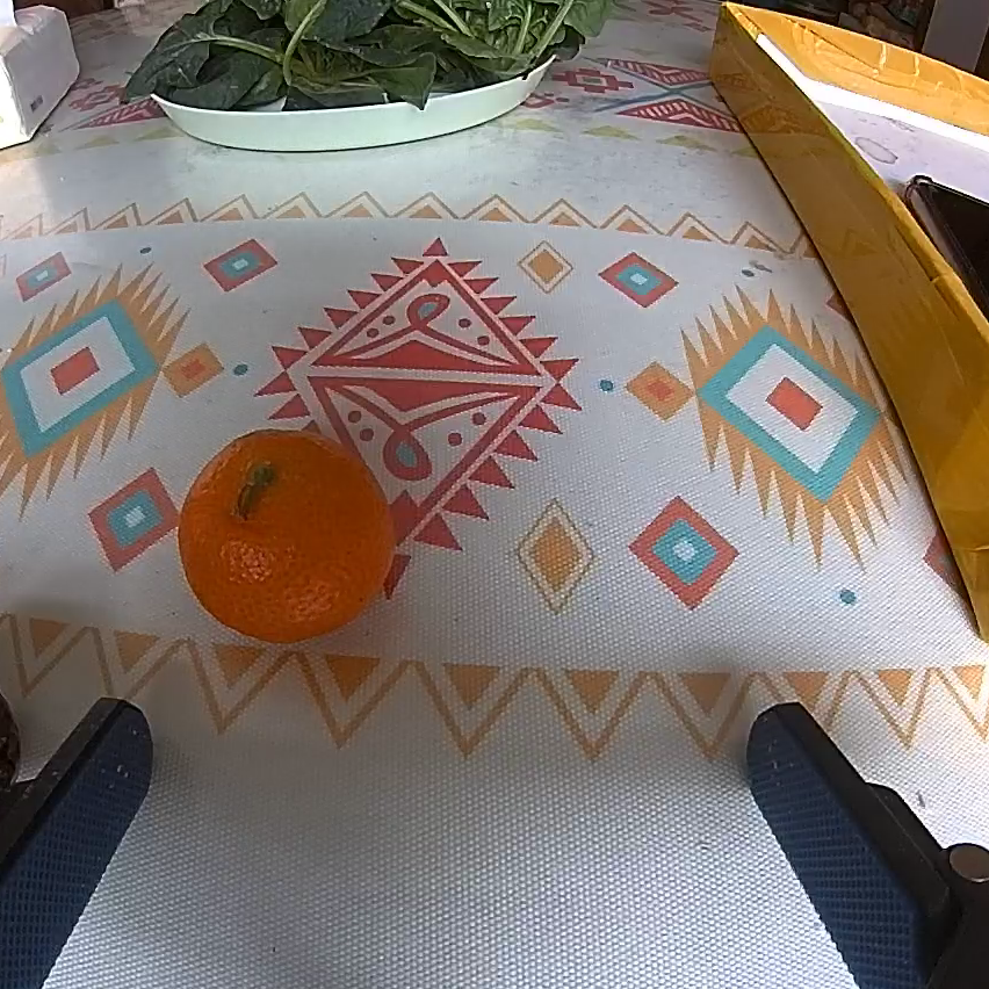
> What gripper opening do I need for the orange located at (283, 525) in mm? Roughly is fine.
~34 mm
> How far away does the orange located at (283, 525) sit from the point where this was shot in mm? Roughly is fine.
~104 mm
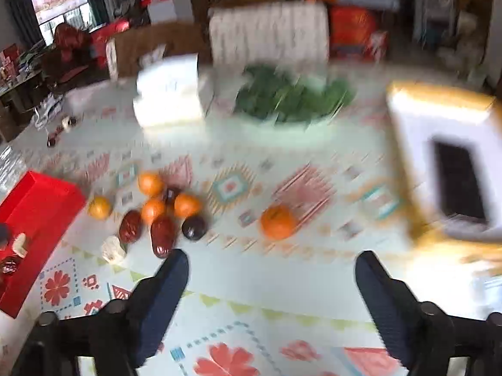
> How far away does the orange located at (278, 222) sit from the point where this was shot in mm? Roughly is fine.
~260 mm
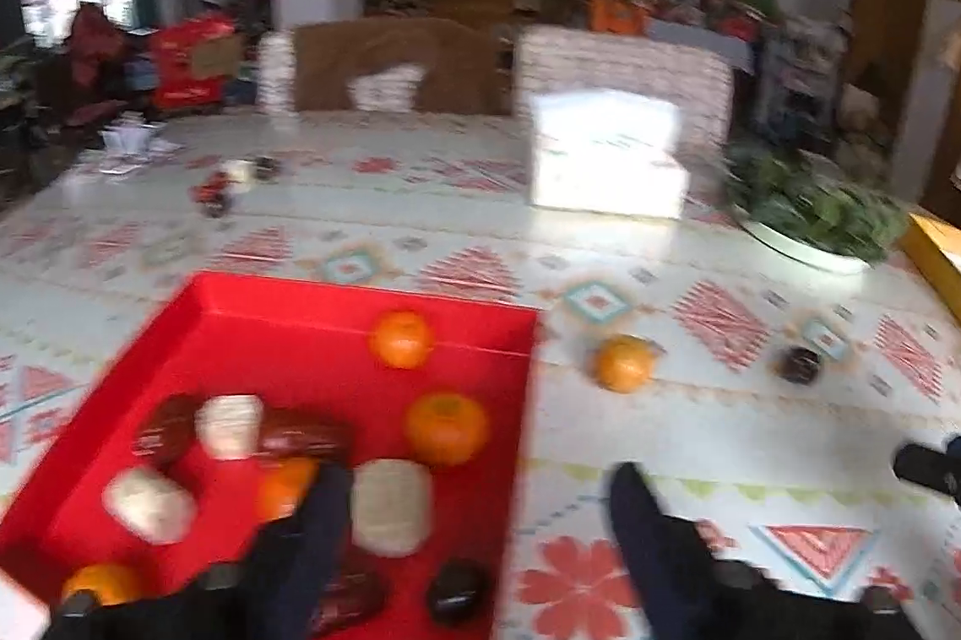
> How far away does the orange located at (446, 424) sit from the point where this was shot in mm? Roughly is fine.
~227 mm
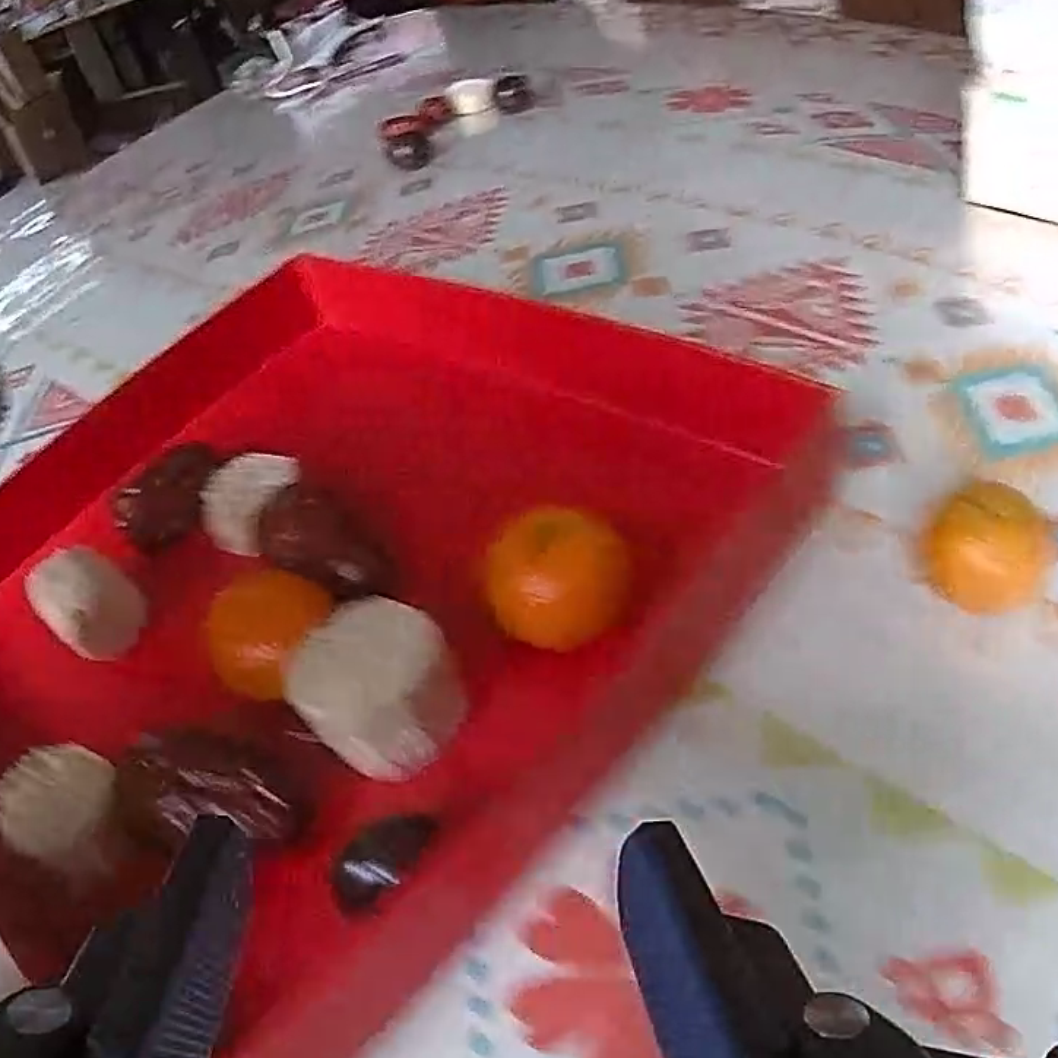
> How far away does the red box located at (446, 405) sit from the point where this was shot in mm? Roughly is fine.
~300 mm
